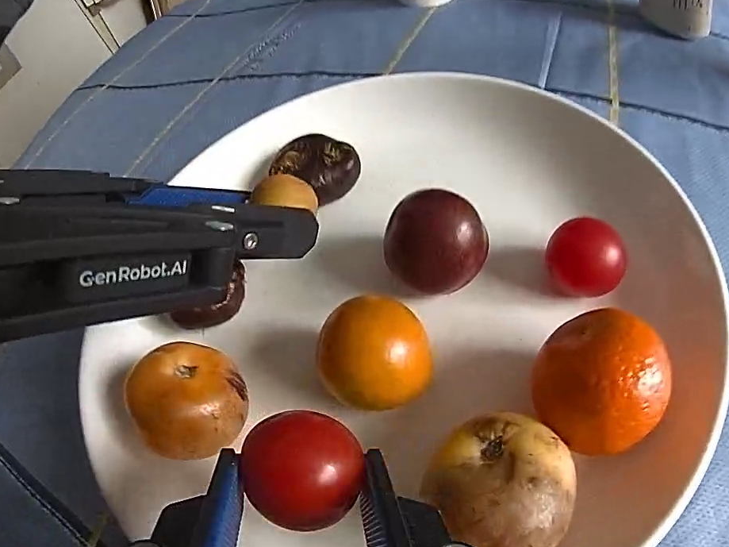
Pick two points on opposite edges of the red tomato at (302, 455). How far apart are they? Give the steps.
Real size ≈ 3.1 cm
Edge pixels: (302, 410), (302, 532)
Size in pixels = 532 - 410 = 122 px
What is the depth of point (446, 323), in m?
0.181
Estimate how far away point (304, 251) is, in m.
0.175
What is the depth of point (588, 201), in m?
0.179
